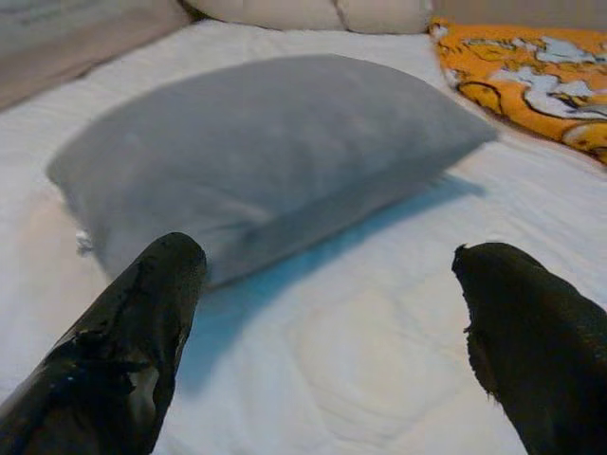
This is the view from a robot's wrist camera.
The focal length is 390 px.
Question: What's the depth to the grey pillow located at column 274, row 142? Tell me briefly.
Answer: 28.2 cm, roughly.

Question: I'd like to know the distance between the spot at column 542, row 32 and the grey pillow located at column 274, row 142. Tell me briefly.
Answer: I get 111.2 cm.

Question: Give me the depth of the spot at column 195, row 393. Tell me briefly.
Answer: Roughly 28.5 cm.

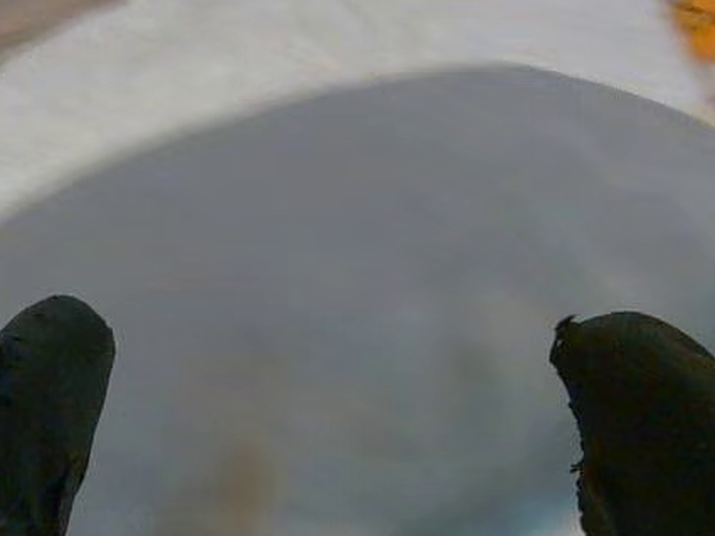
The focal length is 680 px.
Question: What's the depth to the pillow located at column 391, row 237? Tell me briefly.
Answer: 22.0 cm, roughly.

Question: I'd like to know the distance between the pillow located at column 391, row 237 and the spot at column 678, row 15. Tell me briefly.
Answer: I get 81.2 cm.

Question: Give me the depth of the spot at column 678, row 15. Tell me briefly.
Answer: Roughly 87.8 cm.

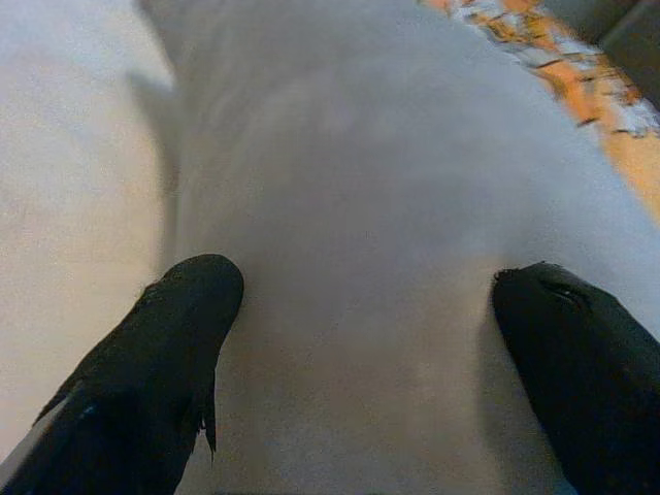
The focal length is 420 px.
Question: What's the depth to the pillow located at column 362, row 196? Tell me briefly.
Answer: 10.9 cm, roughly.

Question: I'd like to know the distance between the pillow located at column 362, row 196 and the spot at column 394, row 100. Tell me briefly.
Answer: I get 3.5 cm.

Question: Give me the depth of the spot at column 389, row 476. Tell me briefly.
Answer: Roughly 8.0 cm.

